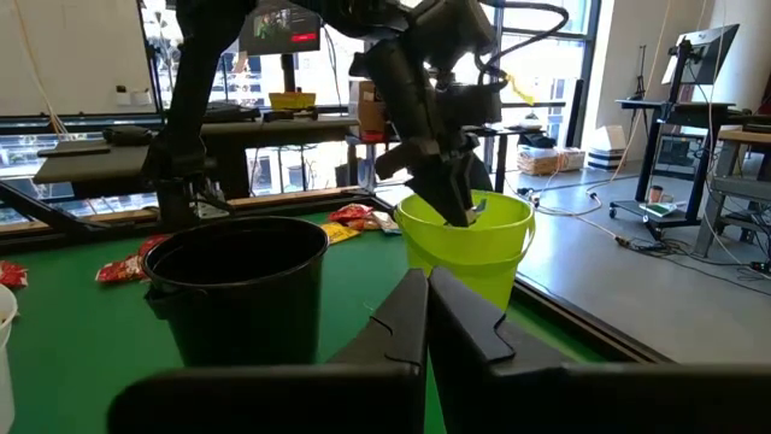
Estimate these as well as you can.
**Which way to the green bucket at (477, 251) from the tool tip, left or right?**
right

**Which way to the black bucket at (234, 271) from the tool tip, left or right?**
left

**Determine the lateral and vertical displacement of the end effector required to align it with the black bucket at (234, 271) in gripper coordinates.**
left: 17 centimeters / down: 14 centimeters

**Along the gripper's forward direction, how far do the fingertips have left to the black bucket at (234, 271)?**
26 centimeters

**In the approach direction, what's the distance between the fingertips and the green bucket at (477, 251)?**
24 centimeters

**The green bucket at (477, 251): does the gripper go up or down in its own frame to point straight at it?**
down

